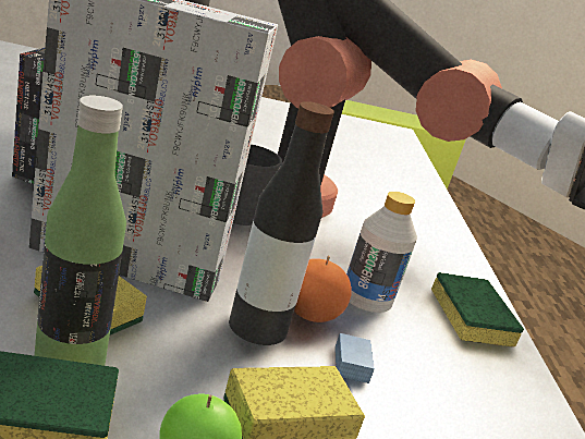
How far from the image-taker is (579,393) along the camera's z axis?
251.7cm

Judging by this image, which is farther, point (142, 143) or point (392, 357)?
point (392, 357)

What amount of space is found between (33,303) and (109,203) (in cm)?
19.5

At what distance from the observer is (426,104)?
0.919 m

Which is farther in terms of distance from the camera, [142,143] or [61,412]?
[142,143]

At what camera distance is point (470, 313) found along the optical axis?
30.74 inches

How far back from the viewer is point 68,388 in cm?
49.9

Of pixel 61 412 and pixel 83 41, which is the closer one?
pixel 61 412

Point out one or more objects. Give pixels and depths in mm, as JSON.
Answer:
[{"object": "bottle", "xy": [282, 234], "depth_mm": 624}, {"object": "block", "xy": [354, 357], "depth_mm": 664}, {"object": "sponge", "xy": [293, 407], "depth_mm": 554}]

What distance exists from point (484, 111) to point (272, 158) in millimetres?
268

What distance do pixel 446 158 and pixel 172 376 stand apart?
204.4 centimetres

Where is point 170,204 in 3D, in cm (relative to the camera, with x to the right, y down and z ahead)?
(-11.9, -1.5, 67.9)

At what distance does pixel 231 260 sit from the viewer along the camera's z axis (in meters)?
0.807

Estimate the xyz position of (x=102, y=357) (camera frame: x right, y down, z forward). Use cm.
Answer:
(-15.8, 11.6, 57.4)

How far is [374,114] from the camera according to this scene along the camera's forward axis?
8.106ft

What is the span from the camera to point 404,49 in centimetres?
89.7

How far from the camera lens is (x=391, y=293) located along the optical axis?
77.9 cm

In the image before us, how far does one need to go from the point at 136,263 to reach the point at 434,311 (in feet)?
1.131
